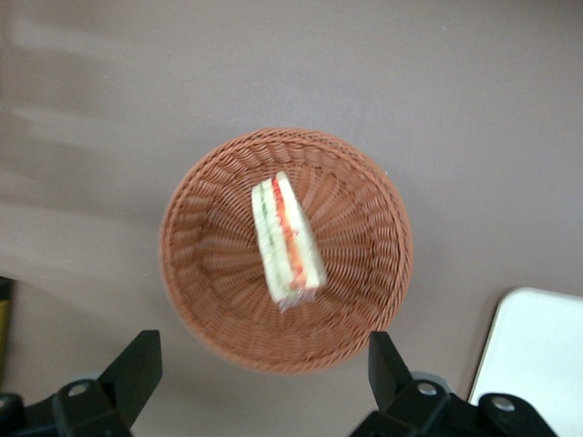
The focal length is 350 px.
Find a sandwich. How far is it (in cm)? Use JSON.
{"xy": [287, 239], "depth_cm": 35.8}
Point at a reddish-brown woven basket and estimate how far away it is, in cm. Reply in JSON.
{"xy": [191, 300], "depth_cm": 43.2}
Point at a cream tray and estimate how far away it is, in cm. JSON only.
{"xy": [536, 355], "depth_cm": 48.0}
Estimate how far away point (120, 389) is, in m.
0.114
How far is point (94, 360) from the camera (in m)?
0.493
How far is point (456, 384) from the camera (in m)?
0.490
